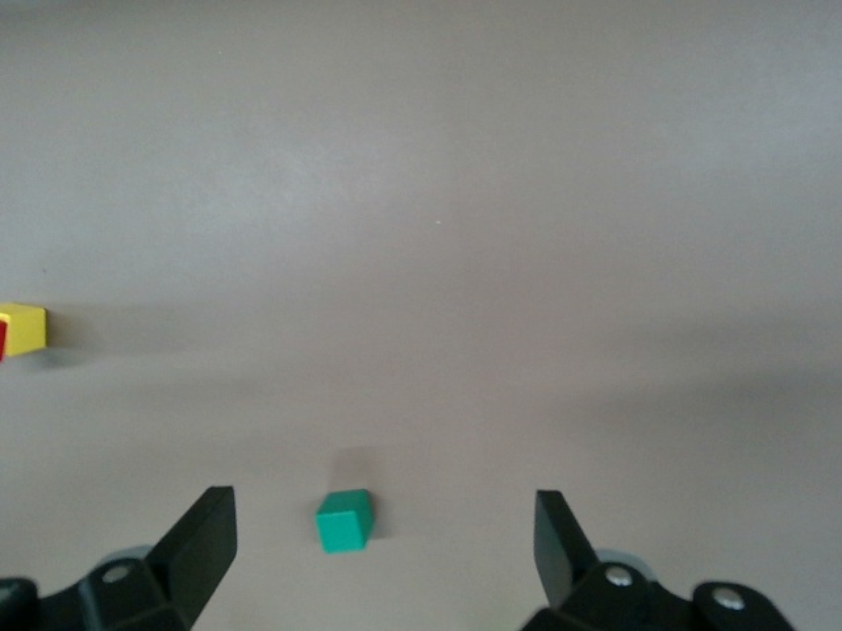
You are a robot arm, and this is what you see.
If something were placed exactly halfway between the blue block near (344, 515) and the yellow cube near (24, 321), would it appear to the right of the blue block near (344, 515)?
no
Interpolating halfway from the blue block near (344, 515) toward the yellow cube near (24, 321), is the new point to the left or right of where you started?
left
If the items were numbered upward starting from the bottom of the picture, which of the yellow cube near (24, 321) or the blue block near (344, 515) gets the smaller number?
the blue block
